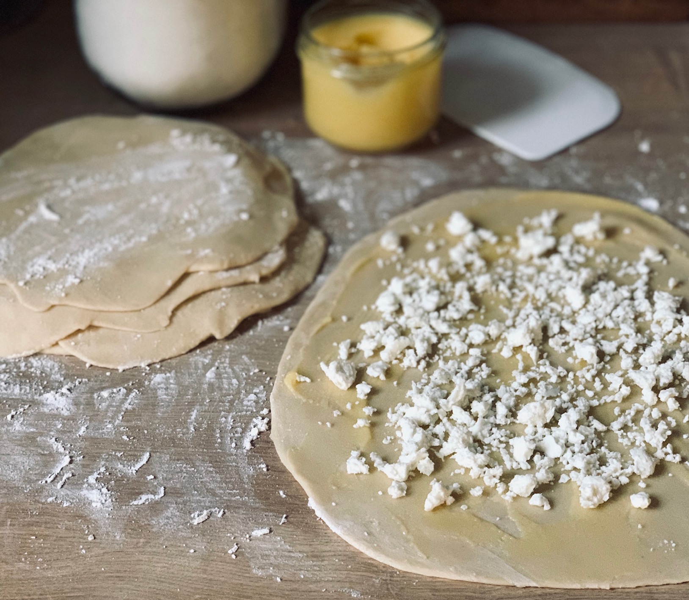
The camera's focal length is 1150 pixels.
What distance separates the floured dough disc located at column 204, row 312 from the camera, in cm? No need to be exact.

About 57cm.

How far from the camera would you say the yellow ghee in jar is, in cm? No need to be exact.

About 64cm.

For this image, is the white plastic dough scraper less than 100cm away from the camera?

Yes.

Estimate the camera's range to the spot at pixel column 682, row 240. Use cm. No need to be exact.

About 60cm.

